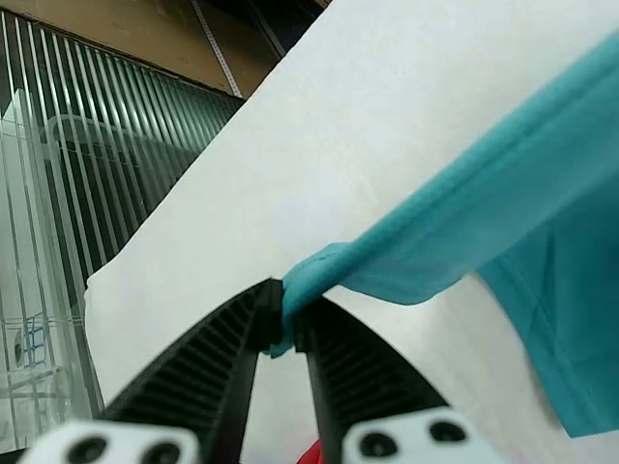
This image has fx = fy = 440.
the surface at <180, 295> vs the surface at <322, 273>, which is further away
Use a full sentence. Checking the surface at <180, 295> against the surface at <322, 273>, the farther from the camera turns out to be the surface at <180, 295>.
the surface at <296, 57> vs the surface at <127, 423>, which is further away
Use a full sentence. Checking the surface at <296, 57> against the surface at <127, 423>, the farther from the camera turns out to be the surface at <296, 57>.
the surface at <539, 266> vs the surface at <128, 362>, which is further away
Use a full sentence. Checking the surface at <539, 266> against the surface at <128, 362>, the farther from the camera turns out to be the surface at <128, 362>.
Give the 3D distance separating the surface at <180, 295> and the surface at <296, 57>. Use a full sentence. Taking depth into account, the surface at <180, 295> and the surface at <296, 57> are 25.6 cm apart.
